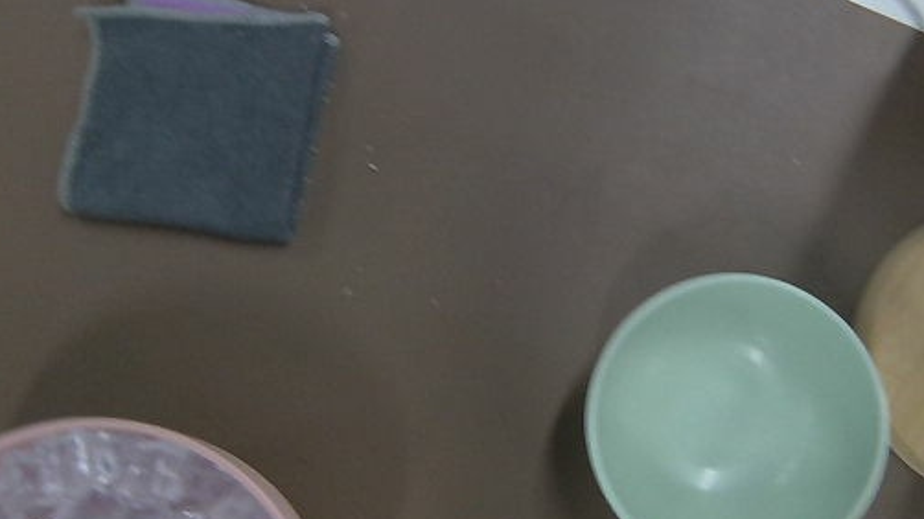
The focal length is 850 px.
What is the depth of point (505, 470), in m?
0.434
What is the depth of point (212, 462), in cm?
34.7
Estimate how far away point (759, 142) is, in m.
0.455
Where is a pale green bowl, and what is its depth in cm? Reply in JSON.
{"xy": [737, 429], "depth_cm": 42.6}
